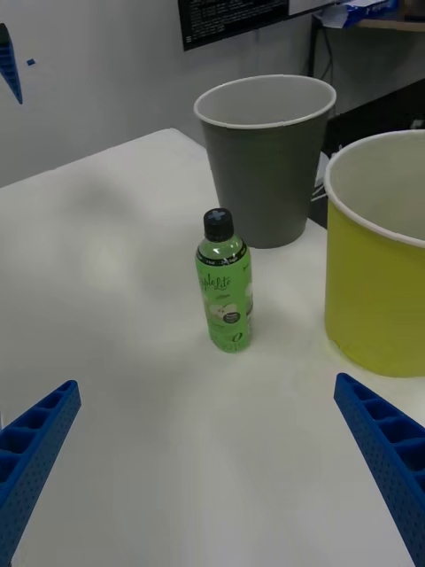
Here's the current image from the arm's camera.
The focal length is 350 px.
[request] Which is farther away in this picture, the green bin at (381, 256) or the gray bin at (263, 155)?
[reply] The gray bin sits farther back.
[request] need width of the bottle
[reply] My estimate is 6.1 centimetres.
[request] In this picture, how far from the camera is the bottle?
[reply] 38.0 centimetres or so.
[request] Actual length of the gray bin at (263, 155), please.
[reply] About 27.6 centimetres.
[request] Can I get the width of the gray bin at (263, 155)?
[reply] I'd say 17.3 centimetres.
